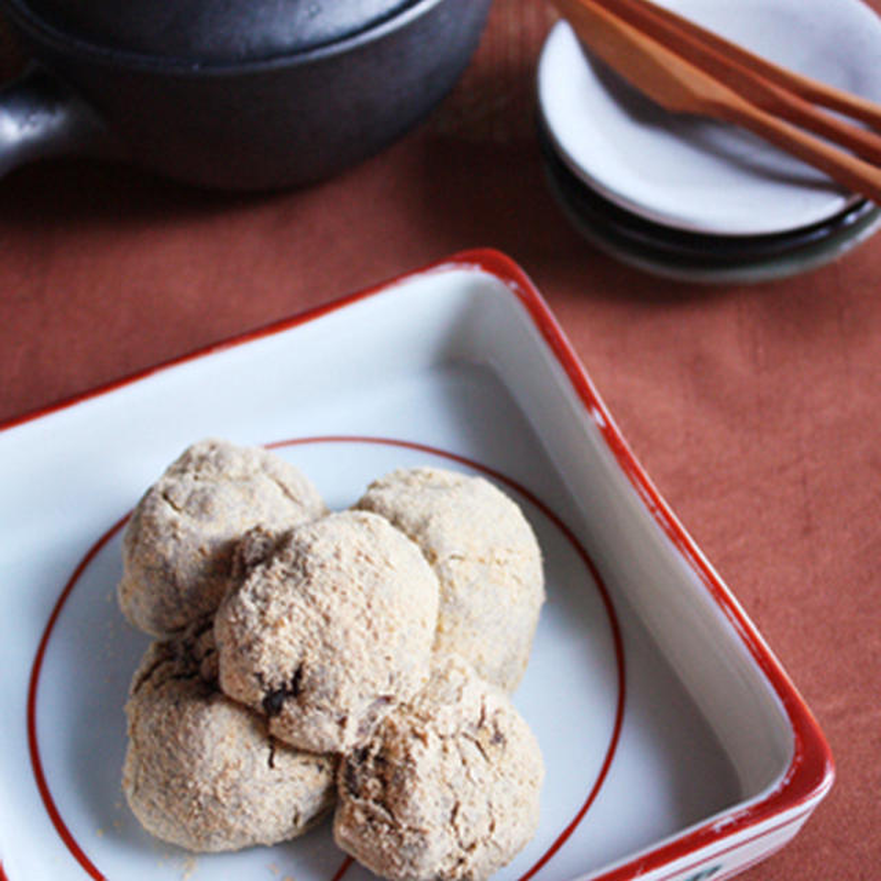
The point at (26, 567) has a depth from the camera of 38 cm.
The kinako-covered mochi ball at (328, 629) lies at roughly 32 cm from the camera.
The point at (287, 114) is at a depth of 42 cm.
The distance between the camera and the point at (255, 432) comes out to 41 cm.
From the viewpoint of this photo, the point at (318, 662) is 32 cm away.
